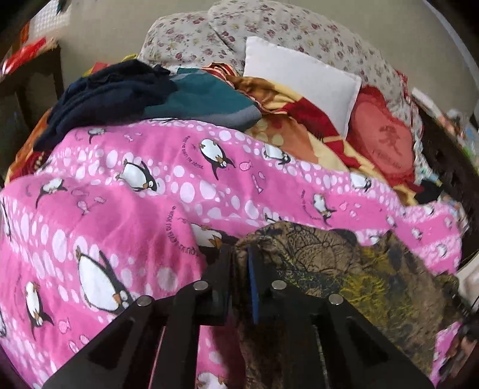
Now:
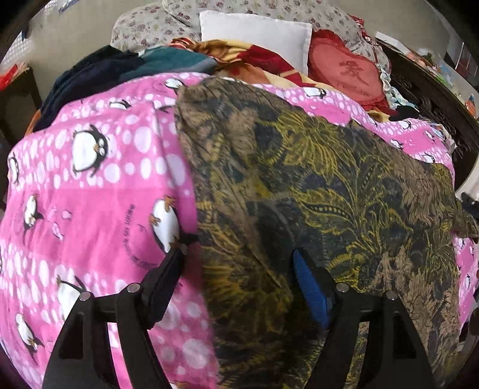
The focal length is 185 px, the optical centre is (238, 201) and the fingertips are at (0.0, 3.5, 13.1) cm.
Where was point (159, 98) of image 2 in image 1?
[192, 179]
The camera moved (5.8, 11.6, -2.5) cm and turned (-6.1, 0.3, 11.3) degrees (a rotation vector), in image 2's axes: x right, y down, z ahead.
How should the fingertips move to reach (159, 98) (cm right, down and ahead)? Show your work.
Same point in image 1: (192, 179)
Lens distortion: too large to triangulate
Depth ≈ 22.2 cm
Right of the camera ≈ -11.6 cm
Down from the camera ≈ -15.1 cm
From the fingertips = (right, down, depth) - fingertips = (-11.6, -15.1, 22.2) - (0.0, 3.5, 13.1) = (-11.6, -18.6, 9.1) cm
Between the fingers? no
